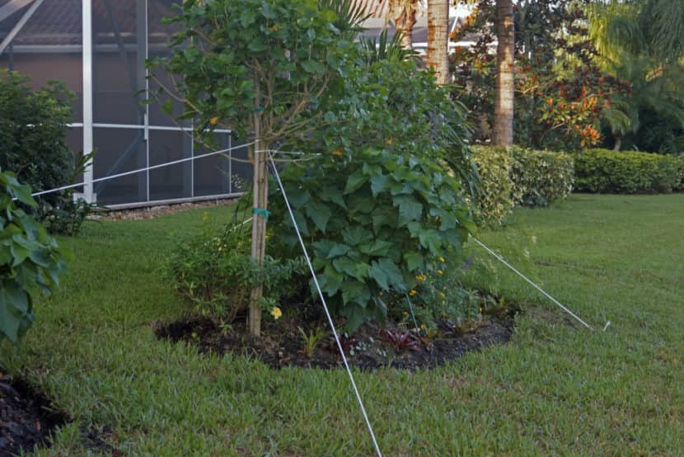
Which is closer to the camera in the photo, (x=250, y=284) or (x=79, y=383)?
(x=79, y=383)

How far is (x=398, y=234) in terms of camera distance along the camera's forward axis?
4306 millimetres

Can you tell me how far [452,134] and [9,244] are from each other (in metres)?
4.01

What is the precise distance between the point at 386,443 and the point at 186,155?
10.2m

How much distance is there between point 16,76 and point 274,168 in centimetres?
413

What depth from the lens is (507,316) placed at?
5546mm

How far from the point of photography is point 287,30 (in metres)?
3.83

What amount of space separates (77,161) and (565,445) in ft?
19.2

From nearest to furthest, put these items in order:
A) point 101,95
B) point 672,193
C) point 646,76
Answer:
point 101,95
point 672,193
point 646,76

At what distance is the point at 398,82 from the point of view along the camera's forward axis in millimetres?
5232

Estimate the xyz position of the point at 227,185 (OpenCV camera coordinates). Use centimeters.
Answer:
(-202, -76, 1443)

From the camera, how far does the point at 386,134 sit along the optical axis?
15.7 feet

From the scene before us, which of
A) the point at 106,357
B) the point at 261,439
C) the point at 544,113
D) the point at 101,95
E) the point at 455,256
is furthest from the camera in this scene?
the point at 544,113

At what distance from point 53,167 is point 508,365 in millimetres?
4827

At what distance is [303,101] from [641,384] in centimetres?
220

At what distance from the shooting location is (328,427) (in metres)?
3.31

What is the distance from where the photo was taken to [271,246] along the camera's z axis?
184 inches

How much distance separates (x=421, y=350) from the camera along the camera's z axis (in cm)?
447

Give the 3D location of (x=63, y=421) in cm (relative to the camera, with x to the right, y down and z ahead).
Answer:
(-109, 76, 322)

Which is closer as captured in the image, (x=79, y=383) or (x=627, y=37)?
(x=79, y=383)

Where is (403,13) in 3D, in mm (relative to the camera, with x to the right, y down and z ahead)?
(887, -3104, 11877)

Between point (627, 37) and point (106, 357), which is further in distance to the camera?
point (627, 37)

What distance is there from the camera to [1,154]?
22.6 feet
